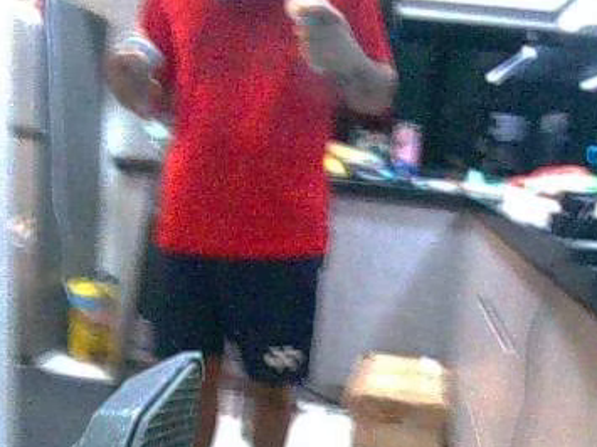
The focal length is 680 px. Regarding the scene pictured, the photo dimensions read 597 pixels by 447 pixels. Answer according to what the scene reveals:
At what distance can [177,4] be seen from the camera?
3.916 feet

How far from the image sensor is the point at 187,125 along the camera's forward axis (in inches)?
47.44

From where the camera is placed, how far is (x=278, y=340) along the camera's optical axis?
1.221 metres

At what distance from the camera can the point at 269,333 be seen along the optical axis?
121.9 centimetres

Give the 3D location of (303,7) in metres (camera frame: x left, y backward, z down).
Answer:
(-0.010, -1.026, -0.315)

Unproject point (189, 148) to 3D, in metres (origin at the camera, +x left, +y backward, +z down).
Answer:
(0.187, -1.204, -0.127)

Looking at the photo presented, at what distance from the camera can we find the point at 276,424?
4.225 ft

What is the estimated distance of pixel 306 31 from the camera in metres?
1.041

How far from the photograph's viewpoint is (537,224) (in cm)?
112.3

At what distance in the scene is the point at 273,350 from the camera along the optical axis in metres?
1.223

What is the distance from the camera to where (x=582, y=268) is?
0.838 metres
